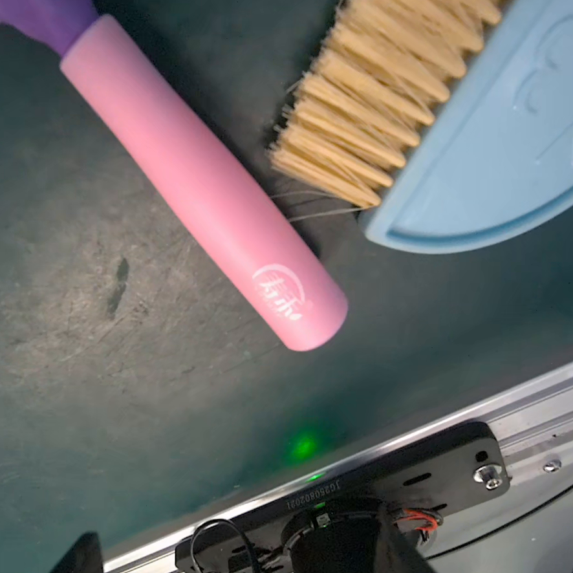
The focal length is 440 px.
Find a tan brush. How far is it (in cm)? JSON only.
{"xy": [423, 1], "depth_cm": 10.9}
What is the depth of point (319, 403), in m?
0.209
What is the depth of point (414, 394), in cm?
21.3
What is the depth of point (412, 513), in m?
0.264
